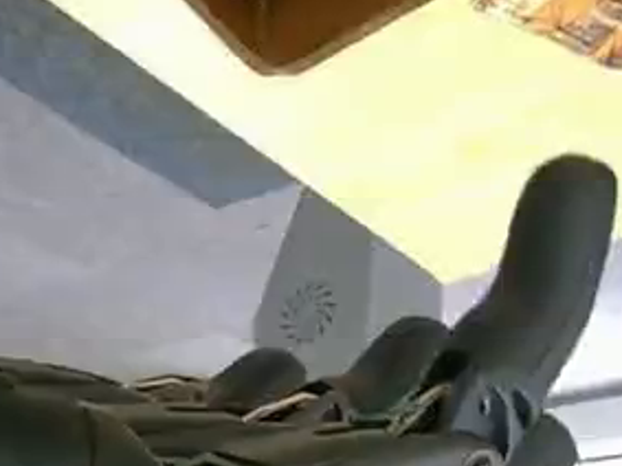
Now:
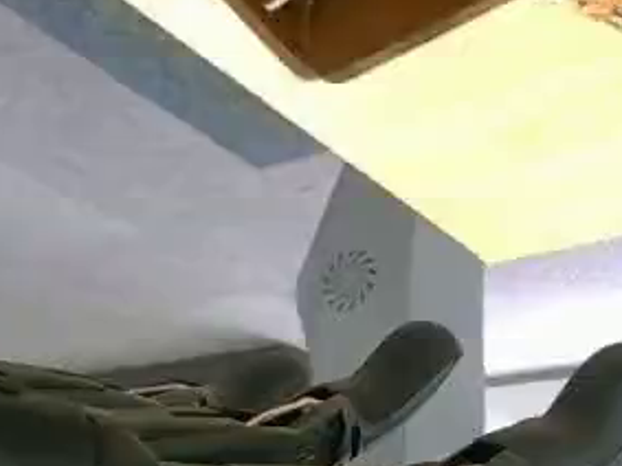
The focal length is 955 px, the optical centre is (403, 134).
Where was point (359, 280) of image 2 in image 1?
[317, 313]
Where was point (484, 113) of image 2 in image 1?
[436, 130]
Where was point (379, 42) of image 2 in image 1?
[331, 34]
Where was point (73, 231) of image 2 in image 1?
[26, 277]
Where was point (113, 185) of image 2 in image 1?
[66, 228]
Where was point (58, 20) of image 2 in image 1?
[9, 62]
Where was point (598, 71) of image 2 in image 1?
[544, 86]
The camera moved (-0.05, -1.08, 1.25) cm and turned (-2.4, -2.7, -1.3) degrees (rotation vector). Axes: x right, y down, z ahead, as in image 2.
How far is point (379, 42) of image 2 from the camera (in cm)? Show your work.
In image 1: (331, 34)
Lens distortion: small
With the camera's turn undone = (331, 34) rotated by (2.4, 2.7, 1.3) degrees = (379, -7)
Shift in y = -7 - 42 = -49 px
Pixels from centre = -7 - 134 = -141 px
Depth = (focal length · move down - pixels from centre · move ahead) / shift = (955 · (-1.08) - (-141) · 1.25) / (-49) = (-1031.4 - (-176.25)) / (-49) = -855.15 / (-49) = 17.5 cm
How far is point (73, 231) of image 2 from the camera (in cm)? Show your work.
In image 1: (26, 277)
Lens distortion: small
With the camera's turn undone = (26, 277) rotated by (2.4, 2.7, 1.3) degrees = (76, 226)
Shift in y = 226 - 231 = -5 px, too small to triangulate
Depth by eye ≈ 253.2 cm
